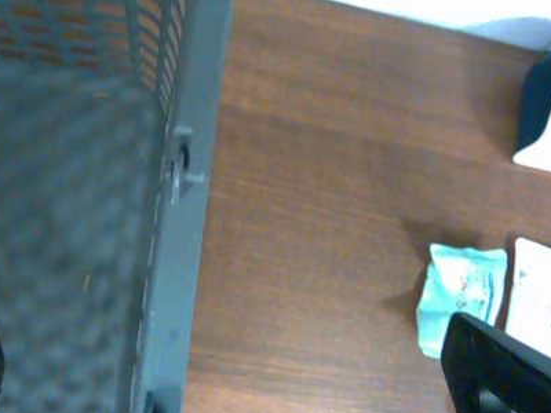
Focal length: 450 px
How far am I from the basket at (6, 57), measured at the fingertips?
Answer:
Approximately 42.8 centimetres
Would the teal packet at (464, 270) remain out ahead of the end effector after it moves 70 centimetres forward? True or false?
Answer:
False
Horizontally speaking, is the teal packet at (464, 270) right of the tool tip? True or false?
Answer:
True
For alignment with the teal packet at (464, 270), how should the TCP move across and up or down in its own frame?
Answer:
Right 23.4 centimetres, then down 19.7 centimetres
